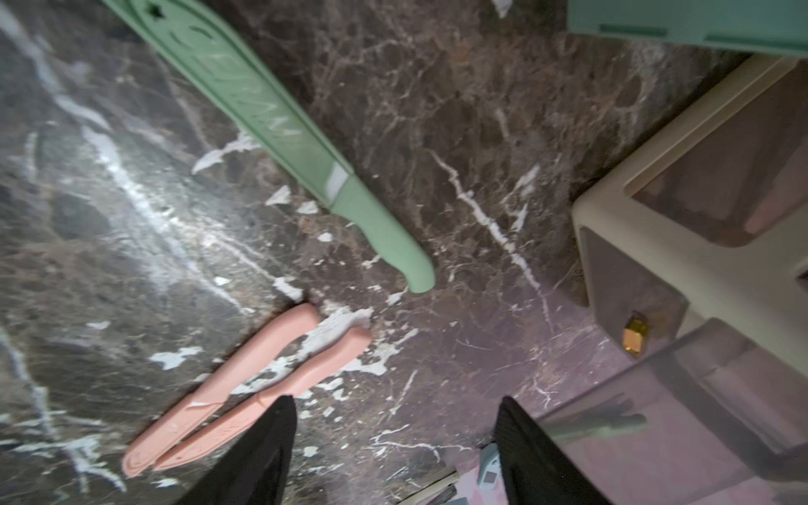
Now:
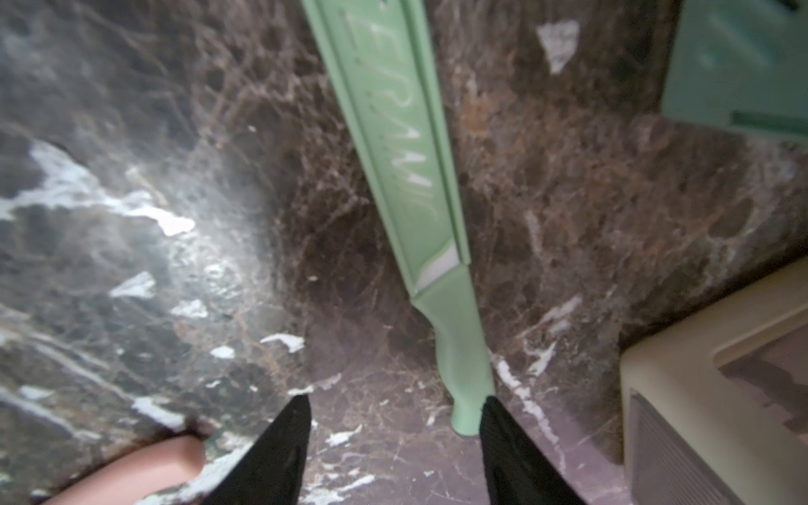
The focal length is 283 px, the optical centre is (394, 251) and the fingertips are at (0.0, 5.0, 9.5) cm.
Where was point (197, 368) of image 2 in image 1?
[310, 251]
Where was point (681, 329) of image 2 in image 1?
[607, 178]
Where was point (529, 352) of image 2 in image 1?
[510, 213]
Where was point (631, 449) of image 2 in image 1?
[588, 275]
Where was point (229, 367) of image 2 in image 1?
[328, 248]
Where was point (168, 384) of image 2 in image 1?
[294, 265]
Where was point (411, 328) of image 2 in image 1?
[434, 204]
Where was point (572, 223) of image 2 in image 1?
[525, 113]
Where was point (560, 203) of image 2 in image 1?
[516, 100]
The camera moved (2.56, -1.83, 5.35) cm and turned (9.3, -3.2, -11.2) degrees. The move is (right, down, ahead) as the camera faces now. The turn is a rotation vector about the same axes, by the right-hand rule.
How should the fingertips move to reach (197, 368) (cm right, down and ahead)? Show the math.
In image 1: (310, 251)
Lens distortion: small
Corrected for the turn = (310, 251) rotated by (-9.3, 3.2, 11.2) degrees = (323, 282)
Parallax in x = 323 - 197 = 126 px
Pixels from centre = 323 - 394 = -71 px
Depth = (focal length * move right - pixels from centre * move ahead) / parallax = (283 * 2.56 - (-71) * 5.35) / 126 = (724.48 - (-379.85)) / 126 = 1104.33 / 126 = 8.8 cm
Right of the camera ~ -6.1 cm
Down from the camera ~ 3.4 cm
Offset = (right, down, depth) - fingertips = (-6.1, 3.4, 8.8) - (0.0, 5.0, 9.5) = (-6.1, -1.6, -0.7) cm
Between the fingers? no
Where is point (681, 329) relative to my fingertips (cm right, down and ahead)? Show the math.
In image 1: (607, 178)
Lens distortion: small, but non-square pixels can throw off triangulation
Estimated depth ~ 11.8 cm
Right of the camera ~ 12.0 cm
Down from the camera ~ 3.1 cm
Offset = (right, down, depth) - fingertips = (12.0, 3.1, 11.8) - (0.0, 5.0, 9.5) = (12.0, -1.9, 2.3) cm
Between the fingers? no
